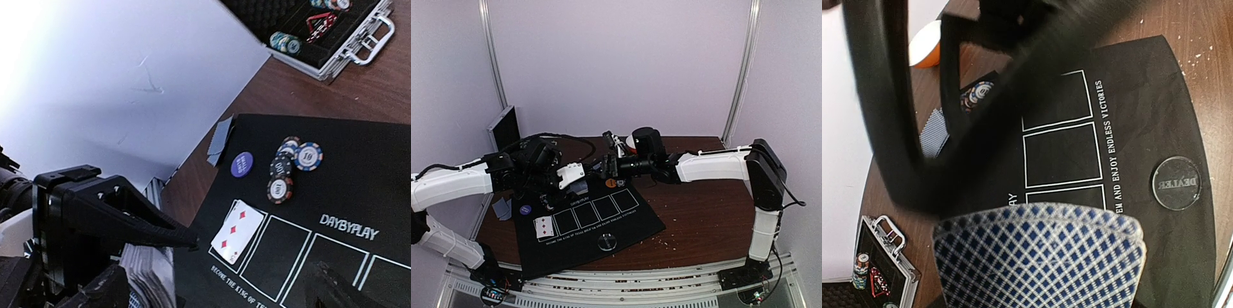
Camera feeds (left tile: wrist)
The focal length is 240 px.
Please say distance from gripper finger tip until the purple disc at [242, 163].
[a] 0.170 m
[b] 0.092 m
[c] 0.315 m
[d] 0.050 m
[c]
